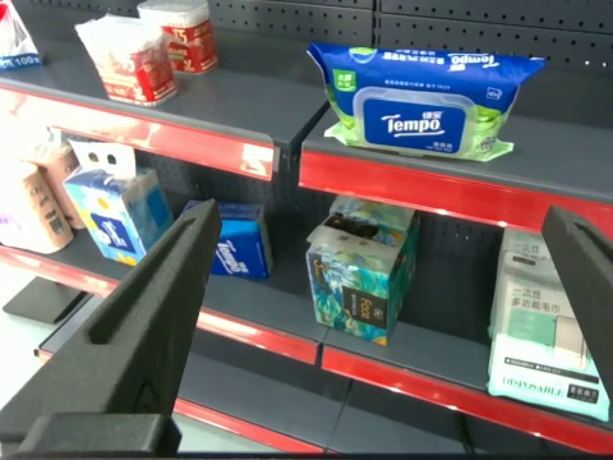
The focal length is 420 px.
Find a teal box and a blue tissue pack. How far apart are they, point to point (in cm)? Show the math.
Teal box: pixel (121, 206), depth ≈ 68.5 cm
Blue tissue pack: pixel (242, 251), depth ≈ 72.2 cm
Difference across the image ≈ 20.3 cm
Depth difference = 72.2 - 68.5 = 3.7 cm
Straight-line distance = √(difference across the image² + depth difference²) = √(20.3² + 3.7²) = 20.6 cm
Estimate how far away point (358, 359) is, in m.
0.66
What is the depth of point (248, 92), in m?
0.51
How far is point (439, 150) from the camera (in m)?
0.40
